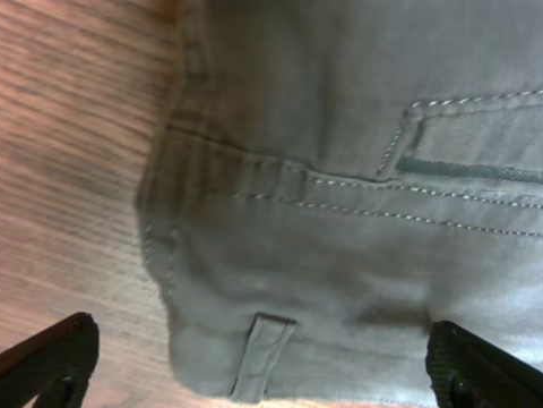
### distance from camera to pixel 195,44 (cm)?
9.7 centimetres

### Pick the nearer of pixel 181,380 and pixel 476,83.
Pixel 476,83

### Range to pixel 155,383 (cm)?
14.7 centimetres

